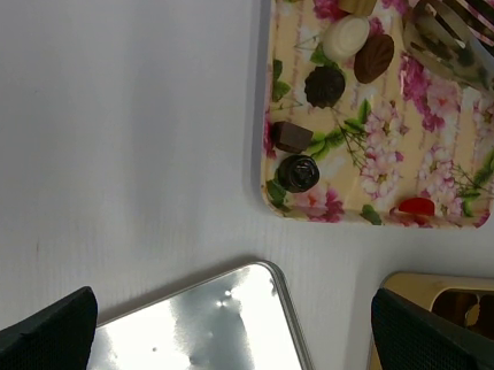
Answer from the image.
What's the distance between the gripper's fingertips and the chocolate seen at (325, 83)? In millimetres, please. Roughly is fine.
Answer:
roughly 226 mm
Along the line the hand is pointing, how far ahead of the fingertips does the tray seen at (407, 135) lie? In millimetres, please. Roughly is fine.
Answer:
roughly 213 mm
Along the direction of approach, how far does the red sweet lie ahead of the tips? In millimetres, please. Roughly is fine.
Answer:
roughly 173 mm
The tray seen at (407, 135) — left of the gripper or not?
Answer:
no
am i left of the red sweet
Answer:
yes
